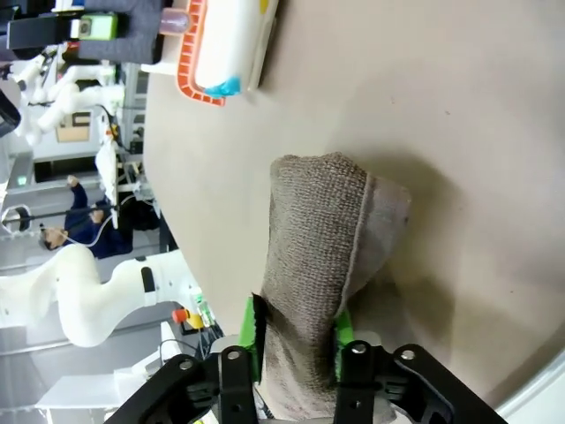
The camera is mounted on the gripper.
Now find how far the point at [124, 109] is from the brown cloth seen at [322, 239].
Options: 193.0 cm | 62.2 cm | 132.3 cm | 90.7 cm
193.0 cm
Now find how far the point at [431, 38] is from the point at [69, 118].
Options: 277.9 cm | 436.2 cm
277.9 cm
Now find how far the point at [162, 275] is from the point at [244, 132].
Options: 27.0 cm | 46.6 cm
46.6 cm
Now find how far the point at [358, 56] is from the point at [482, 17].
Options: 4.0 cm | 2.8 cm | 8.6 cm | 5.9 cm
8.6 cm
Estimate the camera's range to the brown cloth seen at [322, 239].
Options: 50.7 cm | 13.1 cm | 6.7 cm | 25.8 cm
13.1 cm
